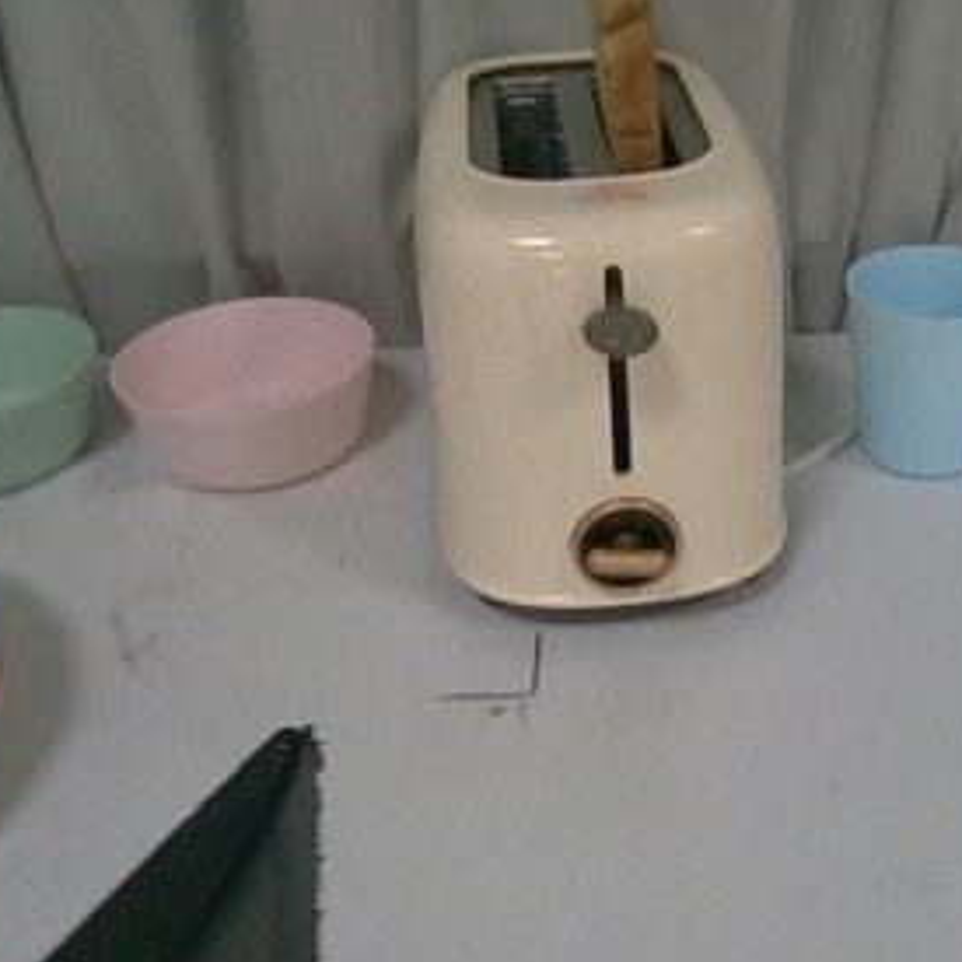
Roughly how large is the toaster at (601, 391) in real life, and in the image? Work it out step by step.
Actual size ≈ 19.6 cm
Opposite edges: (601, 110), (601, 606)
Size in the image = 606 − 110 = 496 px
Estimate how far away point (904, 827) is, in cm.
43.7
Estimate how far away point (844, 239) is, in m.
0.688
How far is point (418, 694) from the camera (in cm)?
49.5
